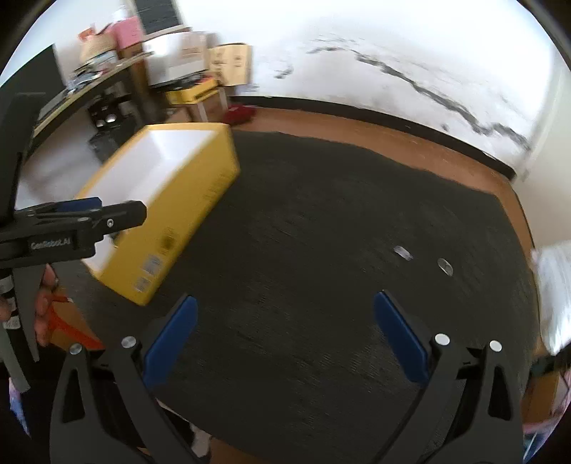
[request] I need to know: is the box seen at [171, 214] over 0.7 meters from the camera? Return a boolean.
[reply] False
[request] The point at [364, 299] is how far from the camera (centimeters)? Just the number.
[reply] 26.0
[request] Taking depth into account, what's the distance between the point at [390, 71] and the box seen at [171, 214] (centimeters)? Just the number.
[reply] 149.1
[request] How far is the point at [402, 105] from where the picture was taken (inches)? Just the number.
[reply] 45.4
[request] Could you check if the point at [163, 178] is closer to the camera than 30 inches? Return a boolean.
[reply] True
